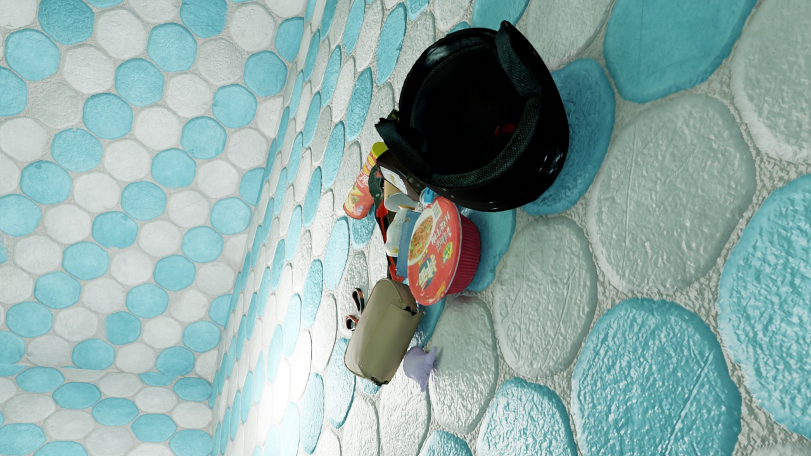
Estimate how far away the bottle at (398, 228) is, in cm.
121.4
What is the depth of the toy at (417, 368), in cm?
107.4
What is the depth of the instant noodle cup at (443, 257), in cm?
102.1
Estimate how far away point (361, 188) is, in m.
1.405
